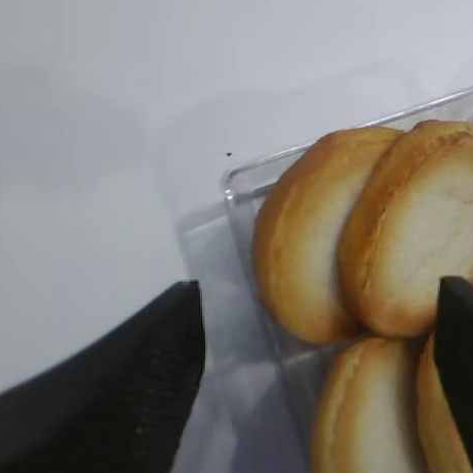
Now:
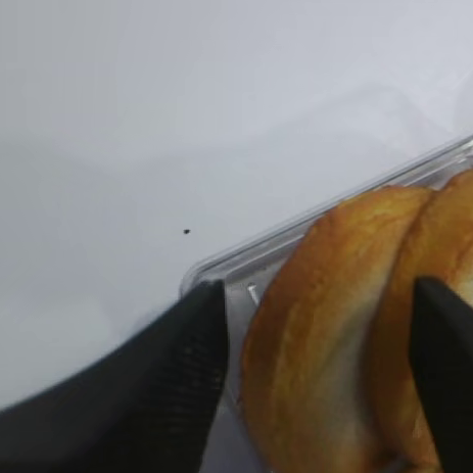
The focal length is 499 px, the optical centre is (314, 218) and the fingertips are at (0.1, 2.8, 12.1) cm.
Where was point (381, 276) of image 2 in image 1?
[359, 181]
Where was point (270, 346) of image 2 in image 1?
[275, 209]
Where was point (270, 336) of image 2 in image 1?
[276, 202]
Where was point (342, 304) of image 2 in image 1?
[328, 192]
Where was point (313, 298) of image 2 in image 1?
[308, 181]
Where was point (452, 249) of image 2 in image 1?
[407, 166]
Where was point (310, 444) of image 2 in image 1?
[293, 288]
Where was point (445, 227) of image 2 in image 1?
[407, 152]
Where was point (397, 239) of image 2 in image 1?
[374, 159]
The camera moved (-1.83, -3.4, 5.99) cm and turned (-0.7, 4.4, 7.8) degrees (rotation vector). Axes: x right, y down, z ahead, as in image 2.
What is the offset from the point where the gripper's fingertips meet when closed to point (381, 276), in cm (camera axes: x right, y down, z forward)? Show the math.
Same point in image 1: (359, 181)
Lens distortion: small
Corrected for the turn = (359, 181) rotated by (0.7, -4.4, -7.8) degrees = (315, 172)
Shift in y = 172 − 276 = -104 px
Pixels from centre = 172 − 218 = -46 px
Depth = (focal length × move down − pixels from centre × move ahead) ÷ shift = (499 × (-3.4) − (-46) × 5.99) ÷ (-104) = (-1696.6 − (-275.54)) ÷ (-104) = -1421.06 ÷ (-104) = 13.7 cm
Right of the camera = (x − centre x) × depth ÷ focal length = (381 − 314) × 13.7 ÷ 499 = 1.8 cm
Down from the camera = (y − centre y) × depth ÷ focal length = (276 − 218) × 13.7 ÷ 499 = 1.6 cm
Offset = (right, down, depth) − fingertips = (1.8, 1.6, 13.7) − (0.1, 2.8, 12.1) = (1.7, -1.2, 1.6) cm
Would closing now pinch that exact spot? no
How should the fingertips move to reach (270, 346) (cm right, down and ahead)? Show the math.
Same point in image 1: (275, 209)
Lens distortion: small
Corrected for the turn = (275, 209) rotated by (0.7, -4.4, -7.8) degrees = (235, 211)
Shift in y = 211 − 346 = -135 px
Pixels from centre = 211 − 218 = -7 px
Depth = (focal length × move down − pixels from centre × move ahead) ÷ shift = (499 × (-3.4) − (-7) × 5.99) ÷ (-135) = (-1696.6 − (-41.93)) ÷ (-135) = -1654.67 ÷ (-135) = 12.3 cm
Right of the camera = (x − centre x) × depth ÷ focal length = (270 − 314) × 12.3 ÷ 499 = -1.1 cm
Down from the camera = (y − centre y) × depth ÷ focal length = (346 − 218) × 12.3 ÷ 499 = 3.2 cm
Offset = (right, down, depth) − fingertips = (-1.1, 3.2, 12.3) − (0.1, 2.8, 12.1) = (-1.2, 0.4, 0.2) cm
Would closing now pinch that exact spot? yes
